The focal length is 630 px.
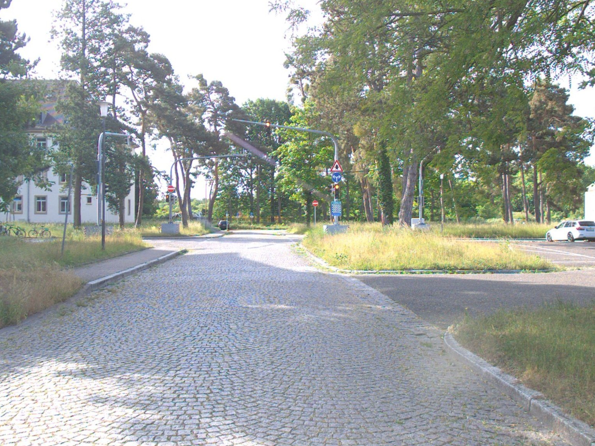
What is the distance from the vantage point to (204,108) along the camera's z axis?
79.2 meters

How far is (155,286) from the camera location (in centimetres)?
1432

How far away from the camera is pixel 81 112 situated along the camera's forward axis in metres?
50.6

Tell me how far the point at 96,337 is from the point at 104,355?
4.45 ft

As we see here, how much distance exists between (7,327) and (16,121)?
517 cm

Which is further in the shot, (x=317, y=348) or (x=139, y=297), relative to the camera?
(x=139, y=297)

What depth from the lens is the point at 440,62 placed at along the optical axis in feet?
27.8

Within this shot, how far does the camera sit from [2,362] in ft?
22.8

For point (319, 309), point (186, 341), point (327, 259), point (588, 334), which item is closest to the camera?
point (588, 334)

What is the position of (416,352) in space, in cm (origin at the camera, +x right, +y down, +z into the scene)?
(145, 150, 766)

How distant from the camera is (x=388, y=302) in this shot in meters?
12.1

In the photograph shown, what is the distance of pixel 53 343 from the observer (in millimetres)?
7973

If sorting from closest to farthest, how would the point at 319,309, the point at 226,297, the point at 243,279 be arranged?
the point at 319,309 < the point at 226,297 < the point at 243,279

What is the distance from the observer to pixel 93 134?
162 ft

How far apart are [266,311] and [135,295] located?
365cm

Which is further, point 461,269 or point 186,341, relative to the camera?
point 461,269

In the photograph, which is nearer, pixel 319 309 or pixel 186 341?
pixel 186 341

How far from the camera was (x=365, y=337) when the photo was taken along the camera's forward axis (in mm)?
8356

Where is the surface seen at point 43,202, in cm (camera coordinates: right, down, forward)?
(-3142, -248, 7661)

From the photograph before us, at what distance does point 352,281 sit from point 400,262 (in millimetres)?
3619

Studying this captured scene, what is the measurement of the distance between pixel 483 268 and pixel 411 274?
2706 millimetres

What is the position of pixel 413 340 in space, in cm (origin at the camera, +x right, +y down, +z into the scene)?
(154, 150, 841)

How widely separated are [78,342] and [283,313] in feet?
11.2
